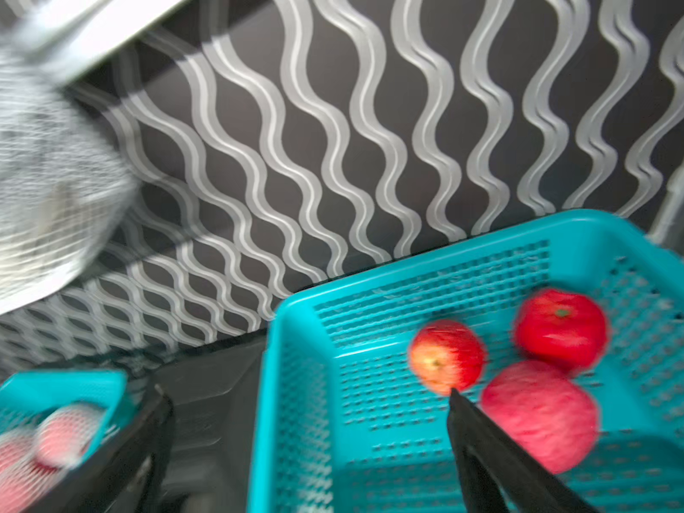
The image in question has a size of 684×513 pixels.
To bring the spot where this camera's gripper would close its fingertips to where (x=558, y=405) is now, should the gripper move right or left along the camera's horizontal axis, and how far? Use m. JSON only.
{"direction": "right", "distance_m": 0.171}

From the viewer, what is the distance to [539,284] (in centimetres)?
33.0

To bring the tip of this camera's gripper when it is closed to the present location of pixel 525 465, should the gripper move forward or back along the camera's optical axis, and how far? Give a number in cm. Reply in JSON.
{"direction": "back", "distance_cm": 2.7}

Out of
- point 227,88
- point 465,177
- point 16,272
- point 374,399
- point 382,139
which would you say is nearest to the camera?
point 16,272

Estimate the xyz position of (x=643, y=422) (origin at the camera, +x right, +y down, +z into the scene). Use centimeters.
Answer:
(25.2, 13.0, 27.4)

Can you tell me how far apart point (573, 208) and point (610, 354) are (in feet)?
0.431

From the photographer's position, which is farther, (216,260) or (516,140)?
(216,260)

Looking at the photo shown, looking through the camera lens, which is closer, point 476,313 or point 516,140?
point 516,140

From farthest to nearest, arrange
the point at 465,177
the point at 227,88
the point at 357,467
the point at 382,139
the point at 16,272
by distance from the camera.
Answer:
the point at 357,467
the point at 465,177
the point at 382,139
the point at 227,88
the point at 16,272

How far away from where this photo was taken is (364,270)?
1.159 ft

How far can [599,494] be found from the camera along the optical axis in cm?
25.6

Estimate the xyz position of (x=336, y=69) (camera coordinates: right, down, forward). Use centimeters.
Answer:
(-0.5, -12.8, 20.9)

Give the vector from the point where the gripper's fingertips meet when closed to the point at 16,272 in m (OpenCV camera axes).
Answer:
(-0.180, -0.040, 0.052)

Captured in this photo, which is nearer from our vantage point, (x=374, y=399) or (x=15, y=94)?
(x=15, y=94)

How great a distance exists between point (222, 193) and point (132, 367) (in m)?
0.418

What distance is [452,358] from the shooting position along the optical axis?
29.5cm

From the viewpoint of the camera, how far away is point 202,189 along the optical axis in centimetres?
26.8

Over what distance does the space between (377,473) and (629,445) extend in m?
0.214

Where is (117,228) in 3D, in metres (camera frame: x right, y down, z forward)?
(-0.251, -0.029, 0.295)

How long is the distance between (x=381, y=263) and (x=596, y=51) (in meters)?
0.230

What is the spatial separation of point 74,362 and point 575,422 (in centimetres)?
71.3

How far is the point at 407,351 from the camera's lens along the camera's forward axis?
14.40 inches

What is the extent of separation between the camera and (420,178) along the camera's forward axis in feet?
0.897

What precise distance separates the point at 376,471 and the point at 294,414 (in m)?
0.101

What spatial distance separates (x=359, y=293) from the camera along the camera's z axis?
13.14 inches

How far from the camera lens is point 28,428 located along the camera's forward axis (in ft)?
1.423

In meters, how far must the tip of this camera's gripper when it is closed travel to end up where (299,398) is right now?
0.237
